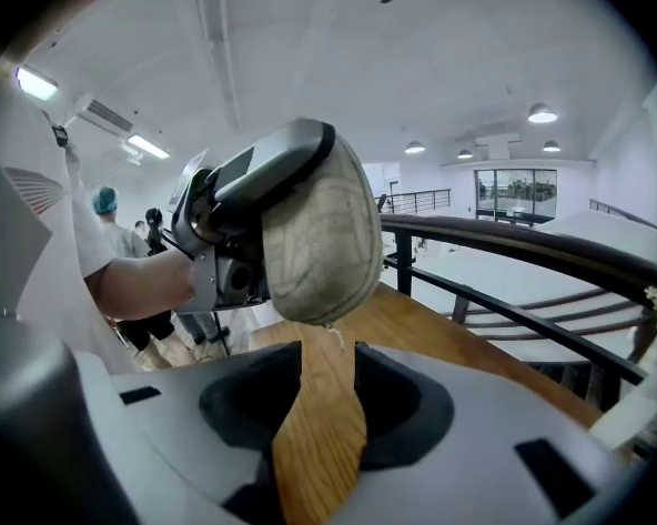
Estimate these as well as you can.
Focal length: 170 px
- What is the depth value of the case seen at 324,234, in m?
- 0.090 m.
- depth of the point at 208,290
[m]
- 0.125 m.
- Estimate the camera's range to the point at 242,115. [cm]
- 264.2 cm.
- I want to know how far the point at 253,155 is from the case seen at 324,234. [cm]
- 7.4 cm.
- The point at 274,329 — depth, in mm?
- 592 mm.
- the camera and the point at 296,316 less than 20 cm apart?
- Yes.
